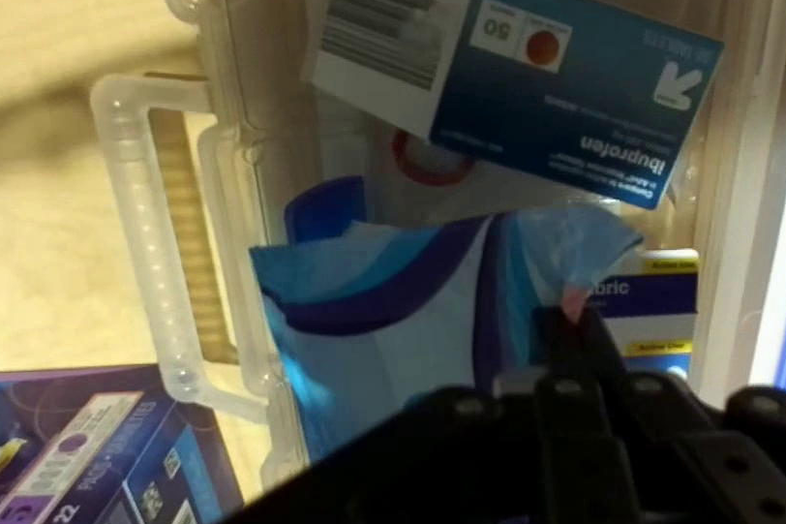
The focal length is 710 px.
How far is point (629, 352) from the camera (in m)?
0.24
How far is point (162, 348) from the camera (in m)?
0.28
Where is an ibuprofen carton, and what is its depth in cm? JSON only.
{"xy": [564, 91], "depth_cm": 20.2}
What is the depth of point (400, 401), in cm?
17.4
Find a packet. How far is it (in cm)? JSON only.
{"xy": [389, 342], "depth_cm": 17.7}
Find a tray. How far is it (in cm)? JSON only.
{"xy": [734, 187], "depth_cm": 24.1}
